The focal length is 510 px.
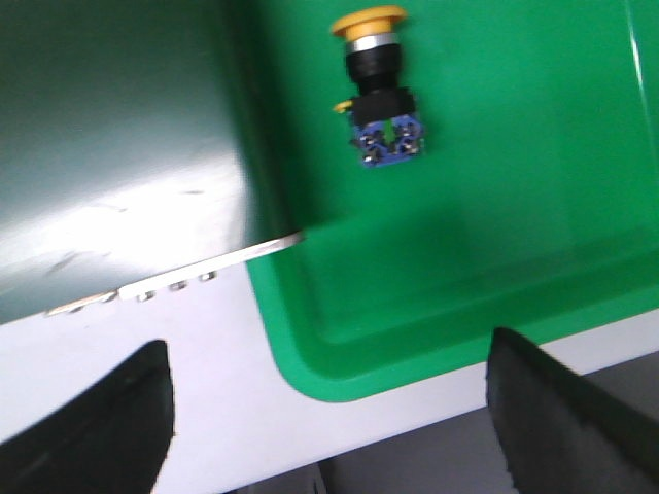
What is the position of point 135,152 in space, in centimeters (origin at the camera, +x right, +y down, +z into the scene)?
(-8.1, -3.5, 21.6)

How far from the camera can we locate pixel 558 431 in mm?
84

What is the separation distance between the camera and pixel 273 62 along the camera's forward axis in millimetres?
274

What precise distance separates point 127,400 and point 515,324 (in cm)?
23.1

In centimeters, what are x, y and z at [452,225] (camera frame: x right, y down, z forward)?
(7.3, -0.5, 29.4)

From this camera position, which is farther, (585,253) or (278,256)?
(585,253)

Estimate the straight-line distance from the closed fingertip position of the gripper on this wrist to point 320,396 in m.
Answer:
0.16

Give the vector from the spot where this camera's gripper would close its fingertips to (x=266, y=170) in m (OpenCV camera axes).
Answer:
(-0.029, -0.060, 0.105)

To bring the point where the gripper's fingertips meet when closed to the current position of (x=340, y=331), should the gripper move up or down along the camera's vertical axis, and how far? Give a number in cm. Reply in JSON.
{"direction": "down", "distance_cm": 2.5}

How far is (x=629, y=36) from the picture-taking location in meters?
0.29

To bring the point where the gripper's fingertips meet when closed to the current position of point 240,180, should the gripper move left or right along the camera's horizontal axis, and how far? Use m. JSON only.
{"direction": "left", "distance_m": 0.040}

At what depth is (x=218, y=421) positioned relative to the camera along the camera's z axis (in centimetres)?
30.0

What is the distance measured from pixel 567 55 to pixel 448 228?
4.62 inches

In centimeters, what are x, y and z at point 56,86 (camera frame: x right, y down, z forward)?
(-11.2, -6.1, 21.1)

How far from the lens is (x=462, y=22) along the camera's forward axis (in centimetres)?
28.3

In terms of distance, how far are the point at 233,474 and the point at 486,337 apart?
0.17m

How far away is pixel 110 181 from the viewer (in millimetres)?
216

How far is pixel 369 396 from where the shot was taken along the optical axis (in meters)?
0.30

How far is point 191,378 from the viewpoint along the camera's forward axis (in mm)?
297

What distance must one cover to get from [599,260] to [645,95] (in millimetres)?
98

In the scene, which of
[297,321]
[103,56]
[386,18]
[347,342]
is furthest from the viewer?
[347,342]

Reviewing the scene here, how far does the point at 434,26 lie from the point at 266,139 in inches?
5.01

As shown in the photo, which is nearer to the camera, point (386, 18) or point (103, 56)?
point (103, 56)

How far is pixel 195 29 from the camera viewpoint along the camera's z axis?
0.697ft

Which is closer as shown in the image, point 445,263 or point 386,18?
point 386,18

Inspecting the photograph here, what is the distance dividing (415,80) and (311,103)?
2.34 inches

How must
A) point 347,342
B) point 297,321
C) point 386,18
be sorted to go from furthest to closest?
point 347,342, point 297,321, point 386,18
